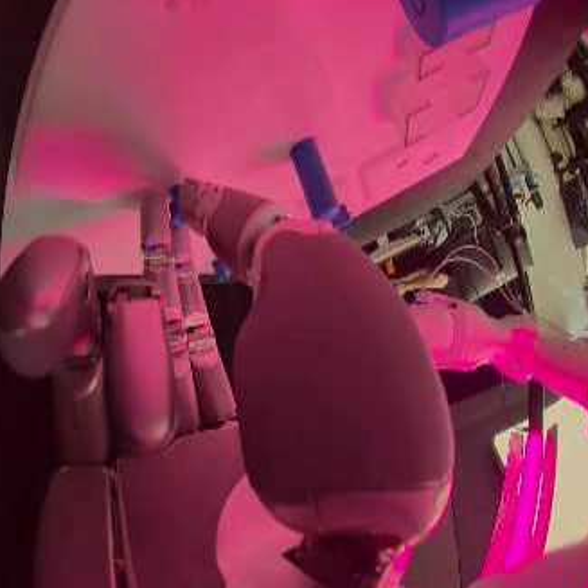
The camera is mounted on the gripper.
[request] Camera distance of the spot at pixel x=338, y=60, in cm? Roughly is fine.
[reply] Roughly 10 cm.
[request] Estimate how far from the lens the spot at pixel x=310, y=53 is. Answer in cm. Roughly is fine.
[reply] Roughly 9 cm from the viewpoint.
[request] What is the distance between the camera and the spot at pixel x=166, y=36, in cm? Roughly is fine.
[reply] Approximately 5 cm.
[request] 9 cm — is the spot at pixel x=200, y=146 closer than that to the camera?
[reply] Nope
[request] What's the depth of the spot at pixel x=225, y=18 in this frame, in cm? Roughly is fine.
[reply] Looks like 6 cm.
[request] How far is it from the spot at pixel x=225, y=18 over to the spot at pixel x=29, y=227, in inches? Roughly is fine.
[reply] It's about 5 in.
